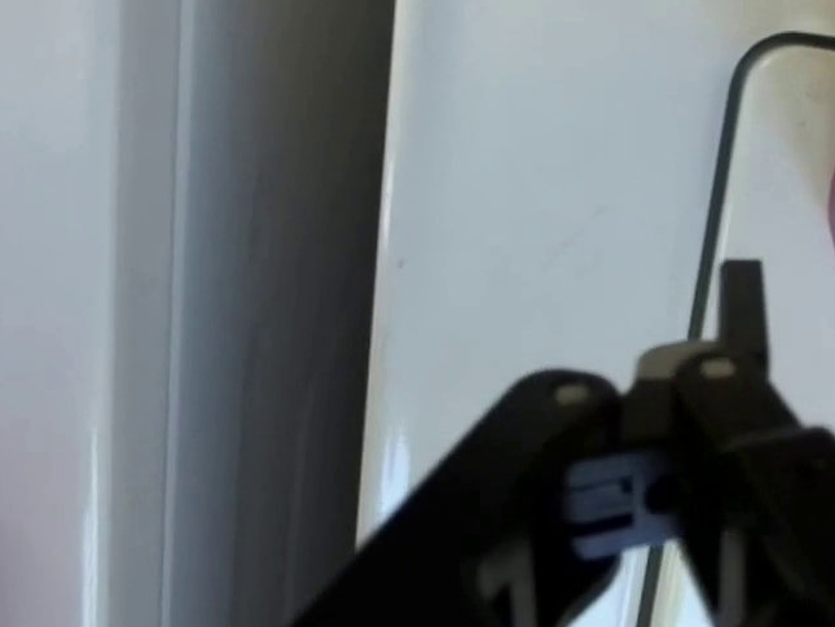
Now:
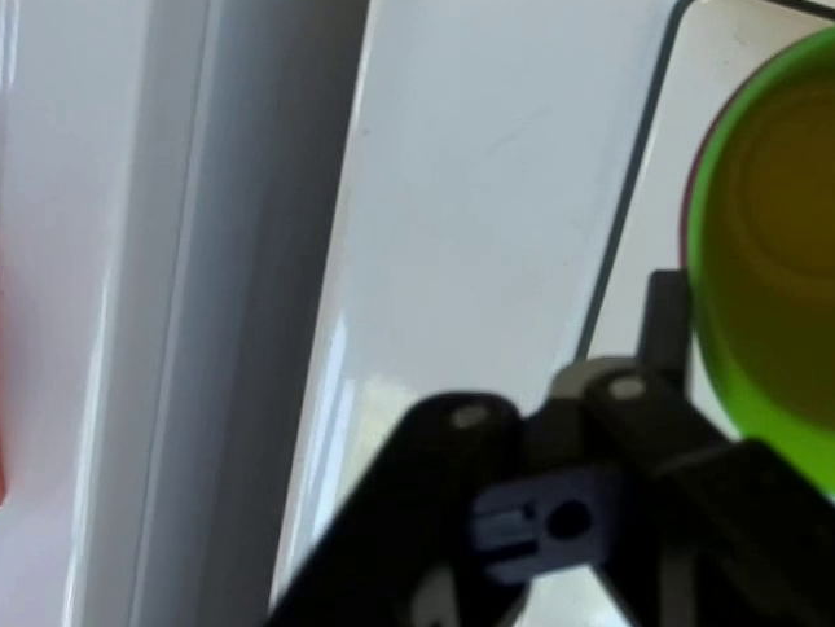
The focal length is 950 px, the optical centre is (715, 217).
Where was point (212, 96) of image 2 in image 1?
[190, 245]
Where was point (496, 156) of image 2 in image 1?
[552, 266]
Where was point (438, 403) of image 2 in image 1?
on the gripper
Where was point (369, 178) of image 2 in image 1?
[407, 315]
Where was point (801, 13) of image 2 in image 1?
out of view
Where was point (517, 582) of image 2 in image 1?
on the gripper
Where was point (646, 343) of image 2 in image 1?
on the gripper
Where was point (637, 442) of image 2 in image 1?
on the gripper
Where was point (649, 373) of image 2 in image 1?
on the gripper
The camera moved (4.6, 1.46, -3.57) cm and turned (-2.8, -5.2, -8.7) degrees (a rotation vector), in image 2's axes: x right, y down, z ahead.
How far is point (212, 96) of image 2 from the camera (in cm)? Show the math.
Match in image 1: (190, 245)
Lens distortion: small
Corrected for the turn = (190, 245) rotated by (2.8, 5.2, 8.7) degrees = (302, 128)
Shift in x = 302 − 212 = 90 px
Pixels from centre = 302 − 715 = -413 px
Depth = (focal length × move right − pixels from centre × move ahead) ÷ shift = (950 × 4.6 − (-413) × (-3.57)) ÷ 90 = (4370 − 1474.41) ÷ 90 = 2895.59 ÷ 90 = 32.2 cm
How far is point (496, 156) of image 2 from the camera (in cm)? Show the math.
Match in image 1: (552, 266)
Lens distortion: small
Corrected for the turn = (552, 266) rotated by (2.8, 5.2, 8.7) degrees = (637, 201)
Shift in x = 637 − 496 = 141 px
Pixels from centre = 637 − 715 = -78 px
Depth = (focal length × move right − pixels from centre × move ahead) ÷ shift = (950 × 4.6 − (-78) × (-3.57)) ÷ 141 = (4370 − 278.46) ÷ 141 = 4091.54 ÷ 141 = 29.0 cm
